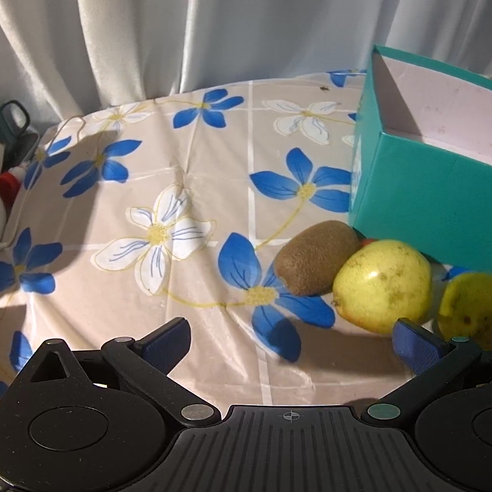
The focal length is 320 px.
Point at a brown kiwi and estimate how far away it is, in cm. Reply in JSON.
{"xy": [309, 263], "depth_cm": 21.0}
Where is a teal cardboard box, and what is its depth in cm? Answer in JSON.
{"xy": [466, 169], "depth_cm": 17.4}
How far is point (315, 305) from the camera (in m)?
0.228
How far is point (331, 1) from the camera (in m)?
0.378
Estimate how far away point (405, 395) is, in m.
0.066
